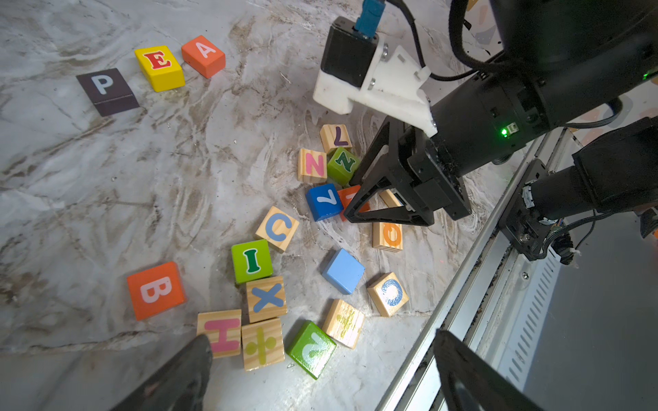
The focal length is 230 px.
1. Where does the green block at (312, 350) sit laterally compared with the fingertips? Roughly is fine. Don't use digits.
Left by eleven millimetres.
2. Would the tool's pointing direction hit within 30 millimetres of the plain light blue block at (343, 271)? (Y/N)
N.
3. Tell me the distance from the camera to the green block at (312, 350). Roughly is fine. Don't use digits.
One hundred eighty-five millimetres.
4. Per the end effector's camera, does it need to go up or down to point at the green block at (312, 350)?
Down.
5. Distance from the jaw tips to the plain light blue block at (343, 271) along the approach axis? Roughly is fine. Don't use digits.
One hundred seven millimetres.
